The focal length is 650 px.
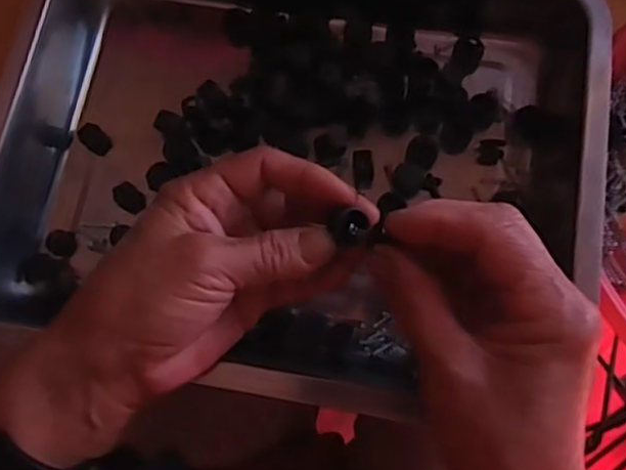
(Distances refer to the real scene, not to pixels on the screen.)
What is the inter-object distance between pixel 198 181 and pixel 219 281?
4.7cm

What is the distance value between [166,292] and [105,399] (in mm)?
50

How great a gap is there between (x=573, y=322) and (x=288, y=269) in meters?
0.110

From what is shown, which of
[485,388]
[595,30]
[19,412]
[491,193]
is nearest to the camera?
[485,388]

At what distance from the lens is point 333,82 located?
36.5 centimetres

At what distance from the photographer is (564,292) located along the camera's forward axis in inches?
8.81

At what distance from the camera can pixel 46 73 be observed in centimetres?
36.3

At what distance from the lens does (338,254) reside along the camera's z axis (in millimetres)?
275

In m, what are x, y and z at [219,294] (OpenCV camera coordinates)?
(-0.037, 0.023, 0.258)

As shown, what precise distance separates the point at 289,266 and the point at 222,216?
0.038 metres

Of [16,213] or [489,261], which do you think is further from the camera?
[16,213]

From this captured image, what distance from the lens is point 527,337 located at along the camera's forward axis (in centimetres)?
22.3

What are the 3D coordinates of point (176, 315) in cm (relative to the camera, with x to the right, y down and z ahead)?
(-5.2, 3.0, 25.2)

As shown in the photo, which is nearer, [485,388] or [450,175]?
[485,388]

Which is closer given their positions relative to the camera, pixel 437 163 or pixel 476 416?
pixel 476 416

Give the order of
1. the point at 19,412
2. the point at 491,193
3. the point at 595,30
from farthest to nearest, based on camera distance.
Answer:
the point at 491,193 → the point at 595,30 → the point at 19,412

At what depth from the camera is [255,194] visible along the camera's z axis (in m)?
0.282

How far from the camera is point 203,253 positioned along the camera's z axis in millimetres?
253

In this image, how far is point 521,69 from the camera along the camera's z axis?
367mm

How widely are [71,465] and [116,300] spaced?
0.229ft

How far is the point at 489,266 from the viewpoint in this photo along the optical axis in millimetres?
231

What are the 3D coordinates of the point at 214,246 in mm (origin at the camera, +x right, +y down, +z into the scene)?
(-39, 4, 257)

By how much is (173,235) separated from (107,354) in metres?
0.051
